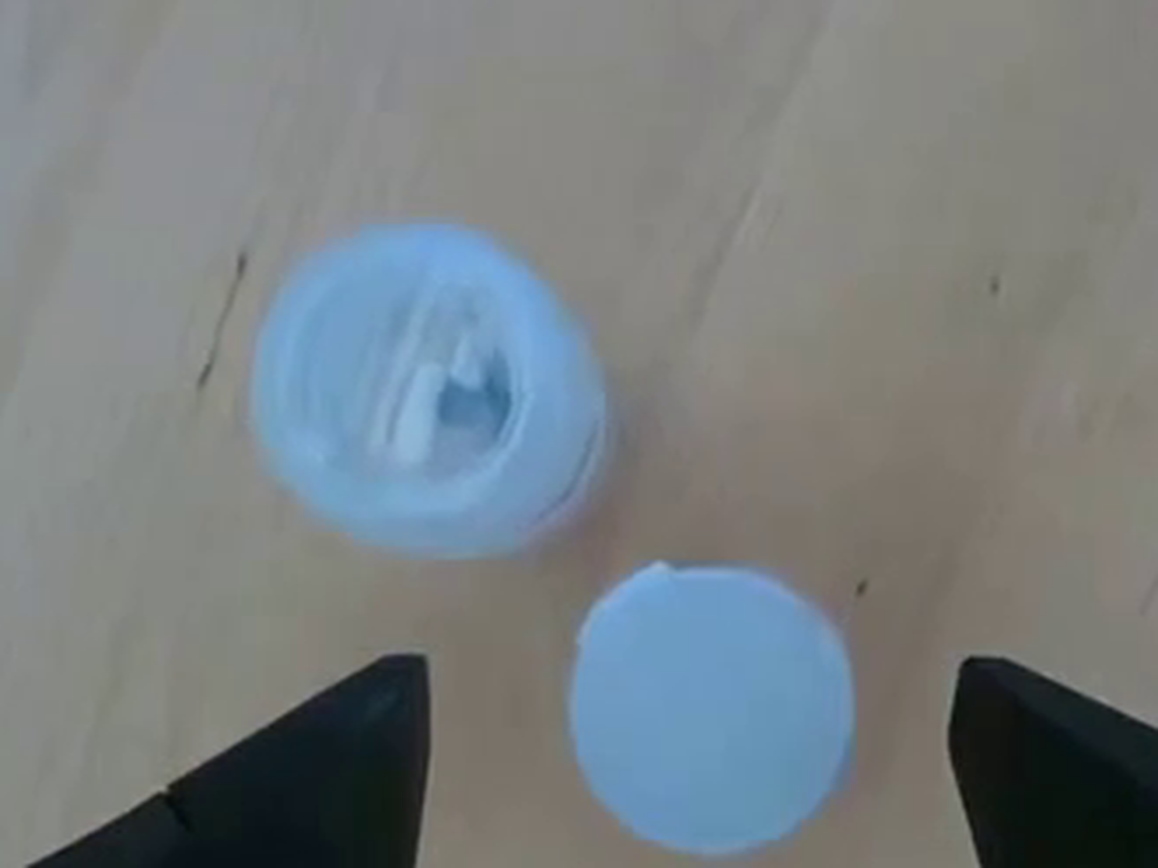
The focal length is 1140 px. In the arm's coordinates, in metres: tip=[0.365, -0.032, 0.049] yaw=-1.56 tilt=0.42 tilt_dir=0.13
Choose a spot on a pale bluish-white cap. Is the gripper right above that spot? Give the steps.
Pale bluish-white cap: at (711, 694)
Spot straight below the gripper: (691, 725)
Gap right in the image ≈ 0.002 m
Gap up in the image ≈ 0.003 m
Image right, in the arm's axes = (cos(yaw), sin(yaw)) = (cos(-1.56), sin(-1.56)) = (0.011, -1.000)
Image up, in the arm's axes = (-sin(yaw), cos(yaw)) = (1.000, 0.011)
Move = gap right × image right + gap up × image up = 0.002 × (0.011, -1.000) + 0.003 × (1.000, 0.011) = (0.003, -0.002) m
Goal = tip + move = (0.365, -0.032) + (0.003, -0.002) = (0.368, -0.034) m
Length of the move = √(0.003² + (-0.002)²) = 0.004 m
Lined up (within 0.02 m)? 0.004 < 0.02, so yes
